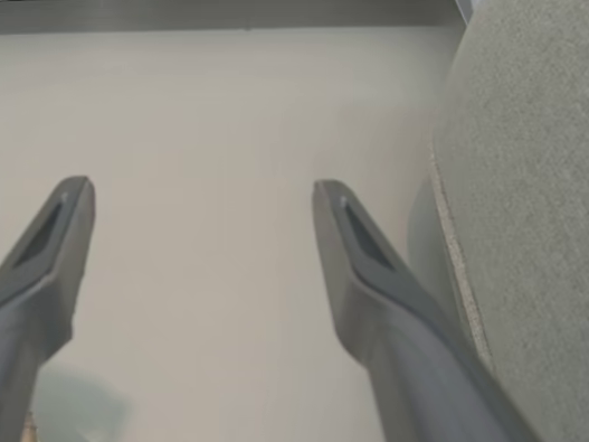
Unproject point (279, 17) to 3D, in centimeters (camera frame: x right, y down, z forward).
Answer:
(-1.4, -23.0, 60.9)

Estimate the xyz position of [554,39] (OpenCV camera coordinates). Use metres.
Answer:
(0.098, -0.069, 0.223)

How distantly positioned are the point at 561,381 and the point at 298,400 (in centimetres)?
20.1

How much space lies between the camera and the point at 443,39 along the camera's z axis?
0.595 metres

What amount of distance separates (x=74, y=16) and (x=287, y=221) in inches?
14.81

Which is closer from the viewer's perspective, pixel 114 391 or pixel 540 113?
pixel 540 113

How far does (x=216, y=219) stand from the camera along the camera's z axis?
1.506ft

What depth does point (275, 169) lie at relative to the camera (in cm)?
49.2

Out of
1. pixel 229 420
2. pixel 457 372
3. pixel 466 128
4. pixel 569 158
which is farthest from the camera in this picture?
pixel 229 420

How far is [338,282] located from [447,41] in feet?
1.821

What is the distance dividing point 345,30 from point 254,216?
260mm

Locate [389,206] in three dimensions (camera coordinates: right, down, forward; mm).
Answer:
(76, -13, 478)

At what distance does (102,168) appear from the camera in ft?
1.574

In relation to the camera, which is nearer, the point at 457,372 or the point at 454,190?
the point at 457,372

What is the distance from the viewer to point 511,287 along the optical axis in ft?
0.839

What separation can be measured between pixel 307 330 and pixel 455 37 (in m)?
0.363

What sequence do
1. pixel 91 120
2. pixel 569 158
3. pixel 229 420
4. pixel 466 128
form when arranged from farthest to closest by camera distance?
pixel 91 120 → pixel 229 420 → pixel 466 128 → pixel 569 158

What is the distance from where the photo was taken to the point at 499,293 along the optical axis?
27.0 cm

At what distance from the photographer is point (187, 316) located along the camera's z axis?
0.412 m

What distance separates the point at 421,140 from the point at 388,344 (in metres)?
0.457

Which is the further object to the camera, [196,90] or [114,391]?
[196,90]

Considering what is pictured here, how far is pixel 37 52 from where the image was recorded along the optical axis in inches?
22.17

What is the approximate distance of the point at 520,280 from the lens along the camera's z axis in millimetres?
247
